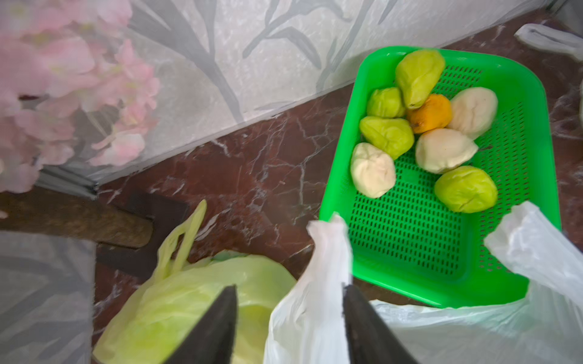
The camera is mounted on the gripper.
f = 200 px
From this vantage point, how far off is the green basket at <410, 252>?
0.334 m
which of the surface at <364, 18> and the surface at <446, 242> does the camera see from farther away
the surface at <364, 18>
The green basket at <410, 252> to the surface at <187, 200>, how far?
0.426 m
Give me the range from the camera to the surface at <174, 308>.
0.182 m
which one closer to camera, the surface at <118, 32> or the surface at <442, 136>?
the surface at <118, 32>
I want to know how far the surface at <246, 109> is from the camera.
0.475 m
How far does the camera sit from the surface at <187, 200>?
0.422 m
